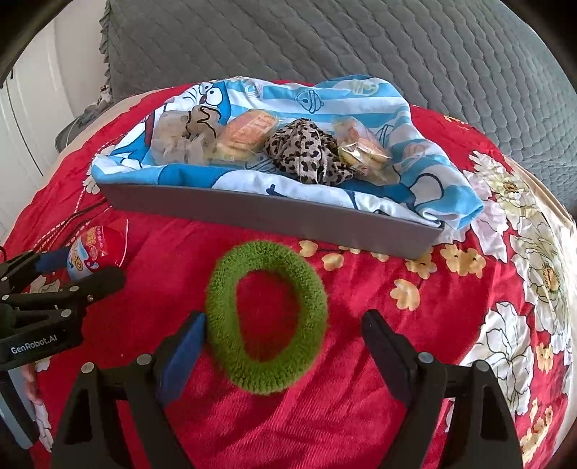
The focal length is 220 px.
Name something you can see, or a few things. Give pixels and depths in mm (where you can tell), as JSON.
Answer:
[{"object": "fuzzy green hair ring", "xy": [267, 319]}, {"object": "grey quilted headboard", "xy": [325, 43]}, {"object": "egg", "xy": [97, 253], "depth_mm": 120}, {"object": "leopard-print scrunchie", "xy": [307, 152], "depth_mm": 139}]

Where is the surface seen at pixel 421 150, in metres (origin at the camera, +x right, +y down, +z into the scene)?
(0.106, -0.080, 0.138)

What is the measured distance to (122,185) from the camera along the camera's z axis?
140 mm

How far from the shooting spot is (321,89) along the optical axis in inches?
9.06

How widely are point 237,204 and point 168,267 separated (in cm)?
6.6

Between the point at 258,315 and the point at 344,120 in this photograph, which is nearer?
the point at 258,315

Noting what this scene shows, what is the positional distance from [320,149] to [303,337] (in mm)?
125

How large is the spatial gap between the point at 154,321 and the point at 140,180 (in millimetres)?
104

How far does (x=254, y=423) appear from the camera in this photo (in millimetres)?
88

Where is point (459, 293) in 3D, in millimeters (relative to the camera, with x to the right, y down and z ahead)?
(119, 29, 117)

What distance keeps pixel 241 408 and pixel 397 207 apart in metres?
0.142

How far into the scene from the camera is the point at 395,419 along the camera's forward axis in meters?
0.084

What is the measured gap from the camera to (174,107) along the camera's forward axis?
0.673ft

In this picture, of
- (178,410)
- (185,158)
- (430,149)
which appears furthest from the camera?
(185,158)

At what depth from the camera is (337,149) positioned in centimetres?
16.3

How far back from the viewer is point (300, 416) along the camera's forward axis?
3.56 inches

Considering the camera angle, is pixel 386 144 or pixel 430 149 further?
pixel 386 144

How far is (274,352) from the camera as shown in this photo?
10.9 cm
